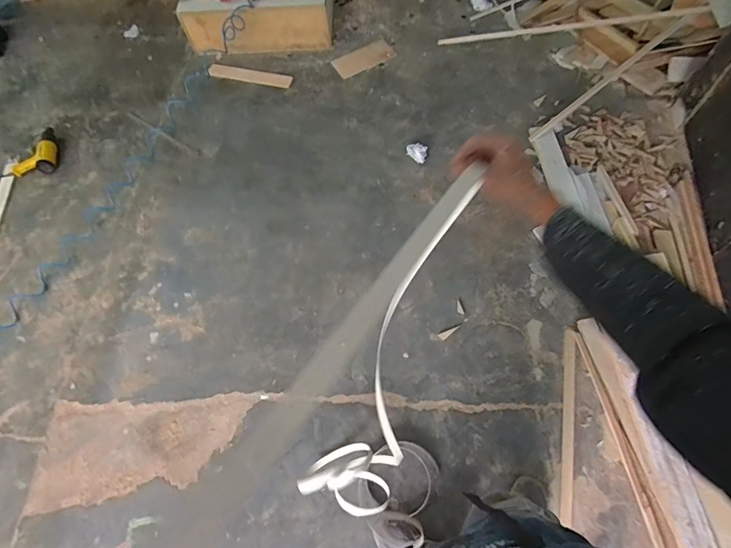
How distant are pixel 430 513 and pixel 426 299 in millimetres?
659

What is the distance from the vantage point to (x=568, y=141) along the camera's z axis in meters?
1.73

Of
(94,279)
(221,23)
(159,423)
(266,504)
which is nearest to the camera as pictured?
(266,504)

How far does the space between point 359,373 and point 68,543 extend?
985mm

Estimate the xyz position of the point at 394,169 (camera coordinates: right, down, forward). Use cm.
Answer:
(12.0, -43.2, 172.8)

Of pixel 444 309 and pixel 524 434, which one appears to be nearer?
pixel 524 434

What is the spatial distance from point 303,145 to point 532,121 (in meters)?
1.02

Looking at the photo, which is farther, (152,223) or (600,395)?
(152,223)

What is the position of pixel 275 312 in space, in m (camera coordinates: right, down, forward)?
(-0.318, 0.137, 1.491)

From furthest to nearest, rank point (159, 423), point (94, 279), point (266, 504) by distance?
point (94, 279) > point (159, 423) > point (266, 504)

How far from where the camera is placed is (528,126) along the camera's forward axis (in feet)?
6.11

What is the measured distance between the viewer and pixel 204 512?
126.3 centimetres

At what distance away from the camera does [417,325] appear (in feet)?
4.75

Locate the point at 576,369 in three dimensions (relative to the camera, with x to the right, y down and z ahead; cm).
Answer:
(67.6, 30.5, 134.4)

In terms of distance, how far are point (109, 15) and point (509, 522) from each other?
273.0cm

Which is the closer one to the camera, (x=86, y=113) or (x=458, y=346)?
(x=458, y=346)

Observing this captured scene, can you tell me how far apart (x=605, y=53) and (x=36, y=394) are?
256.9 cm

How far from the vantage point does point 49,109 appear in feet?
6.20

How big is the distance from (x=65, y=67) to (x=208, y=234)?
3.880ft

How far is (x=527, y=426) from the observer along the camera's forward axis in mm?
1289

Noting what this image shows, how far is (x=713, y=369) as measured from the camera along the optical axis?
306 millimetres

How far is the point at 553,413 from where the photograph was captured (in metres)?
1.29

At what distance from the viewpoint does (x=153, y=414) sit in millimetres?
1381
